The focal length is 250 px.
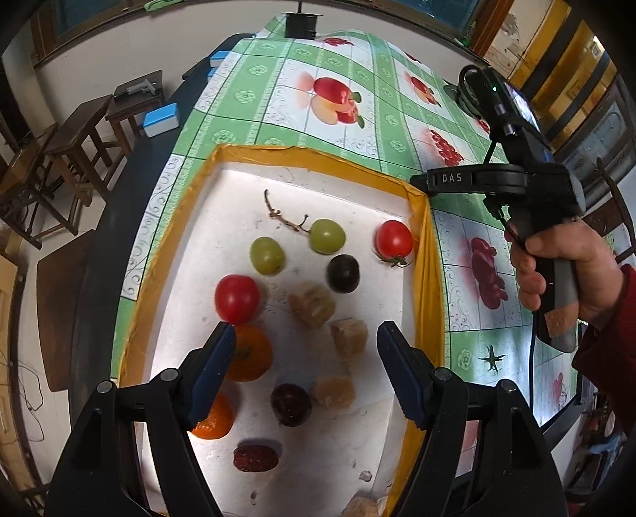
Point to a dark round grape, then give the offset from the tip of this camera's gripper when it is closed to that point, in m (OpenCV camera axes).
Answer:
[343, 273], offset (0.026, -0.026, 0.040)

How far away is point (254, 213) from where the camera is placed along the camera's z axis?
0.195m

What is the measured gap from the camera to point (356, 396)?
158 mm

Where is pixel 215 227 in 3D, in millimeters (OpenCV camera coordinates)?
(-71, -26, 183)

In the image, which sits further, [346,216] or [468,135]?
[468,135]

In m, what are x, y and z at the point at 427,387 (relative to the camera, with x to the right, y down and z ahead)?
(0.041, 0.043, 0.068)

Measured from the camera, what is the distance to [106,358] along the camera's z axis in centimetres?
13.2

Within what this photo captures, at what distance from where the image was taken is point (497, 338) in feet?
0.649

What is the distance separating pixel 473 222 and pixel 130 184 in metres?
0.395

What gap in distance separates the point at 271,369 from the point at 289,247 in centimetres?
9.3

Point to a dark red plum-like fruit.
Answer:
(291,405)

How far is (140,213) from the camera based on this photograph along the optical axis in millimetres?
183

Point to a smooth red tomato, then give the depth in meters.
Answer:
(237, 298), 0.143 meters

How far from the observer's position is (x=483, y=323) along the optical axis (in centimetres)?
20.1

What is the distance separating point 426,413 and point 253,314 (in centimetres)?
11.7

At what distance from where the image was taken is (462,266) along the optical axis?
0.224 metres

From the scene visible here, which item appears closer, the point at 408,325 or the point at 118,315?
the point at 118,315

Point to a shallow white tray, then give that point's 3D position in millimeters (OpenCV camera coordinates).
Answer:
[223,207], at (-68, -44, 190)

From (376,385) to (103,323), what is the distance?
8.70 inches

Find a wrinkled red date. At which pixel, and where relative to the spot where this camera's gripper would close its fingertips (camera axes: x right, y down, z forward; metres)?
(255,458), offset (-0.032, 0.090, -0.015)

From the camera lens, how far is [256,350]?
0.433 feet

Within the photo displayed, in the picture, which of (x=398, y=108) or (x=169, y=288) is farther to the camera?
(x=398, y=108)
